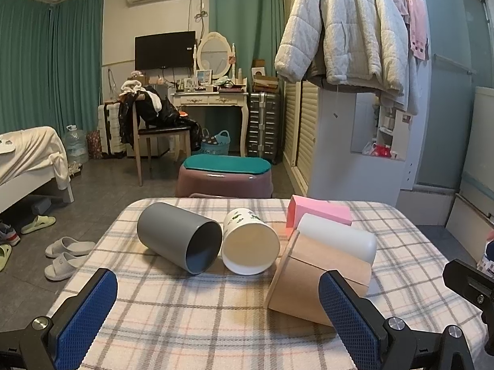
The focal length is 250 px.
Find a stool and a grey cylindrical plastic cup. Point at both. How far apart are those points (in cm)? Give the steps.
Stool: at (218, 175), depth ≈ 79.4 cm
Grey cylindrical plastic cup: at (187, 239), depth ≈ 27.4 cm
Offset in the image plane ≈ 13.0 cm
Depth offset = 79.4 - 27.4 = 52.0 cm
Total distance = √(offset in the image plane² + depth offset²) = √(13.0² + 52.0²) = 53.6 cm
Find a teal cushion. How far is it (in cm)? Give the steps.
Position in the image: (202, 161)
Opposite edges: (184, 161), (270, 167)
Apparent size = √((270 - 184)² + (167 - 161)²) = 86 px
Real size ≈ 31.3 cm
Distance = focal length · real size / apparent size = 250 · 31.3 / 86 = 91.0 cm
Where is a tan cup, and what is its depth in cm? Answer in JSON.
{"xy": [291, 293], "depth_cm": 19.2}
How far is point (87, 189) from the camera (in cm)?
188.1
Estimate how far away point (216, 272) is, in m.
0.308
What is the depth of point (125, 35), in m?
2.389
